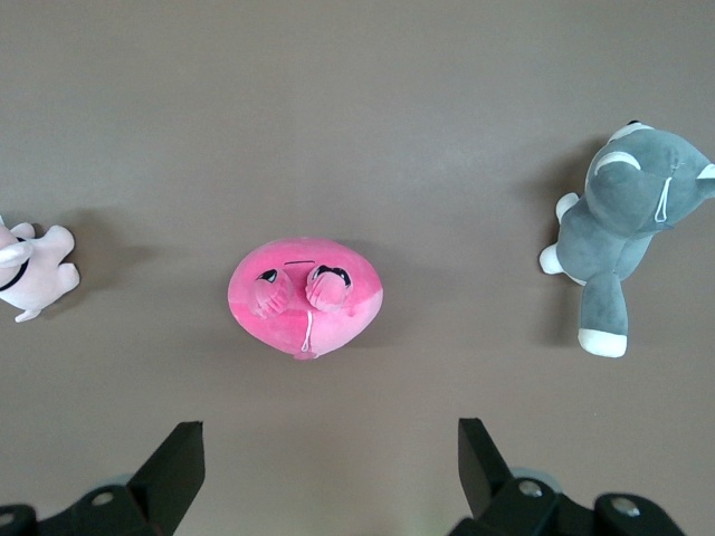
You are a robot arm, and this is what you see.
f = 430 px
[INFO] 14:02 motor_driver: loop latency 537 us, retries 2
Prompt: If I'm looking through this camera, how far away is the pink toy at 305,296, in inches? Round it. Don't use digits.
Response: nineteen inches

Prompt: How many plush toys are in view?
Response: Three

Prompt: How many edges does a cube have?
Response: Twelve

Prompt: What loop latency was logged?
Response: The logged loop latency was 537 us.

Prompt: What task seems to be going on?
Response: Picking up soft toys

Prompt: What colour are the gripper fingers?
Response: Black

